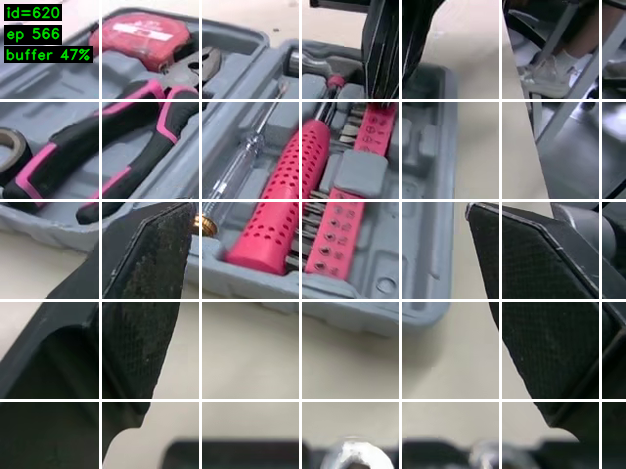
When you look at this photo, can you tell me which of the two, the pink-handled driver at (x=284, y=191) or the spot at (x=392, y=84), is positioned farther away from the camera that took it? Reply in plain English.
Comparing the spot at (x=392, y=84) and the pink-handled driver at (x=284, y=191), the more distant object is the spot at (x=392, y=84).
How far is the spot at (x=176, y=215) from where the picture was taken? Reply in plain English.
Looking through the camera, the spot at (x=176, y=215) is about 8.5 cm away.
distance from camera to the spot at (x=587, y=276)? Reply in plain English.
Measured from the camera, the spot at (x=587, y=276) is 6.1 cm away.
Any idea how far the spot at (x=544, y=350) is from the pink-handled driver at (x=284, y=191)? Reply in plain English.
The actual distance between the spot at (x=544, y=350) and the pink-handled driver at (x=284, y=191) is close to 12.2 cm.
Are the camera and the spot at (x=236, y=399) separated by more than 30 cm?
No.
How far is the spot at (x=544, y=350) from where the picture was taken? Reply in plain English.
The scene depth at the spot at (x=544, y=350) is 6.9 cm.
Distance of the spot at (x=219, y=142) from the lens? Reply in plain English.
In camera coordinates, the spot at (x=219, y=142) has a depth of 18.4 cm.
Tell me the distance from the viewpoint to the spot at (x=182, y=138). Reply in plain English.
The distance from the camera to the spot at (x=182, y=138) is 18.4 cm.
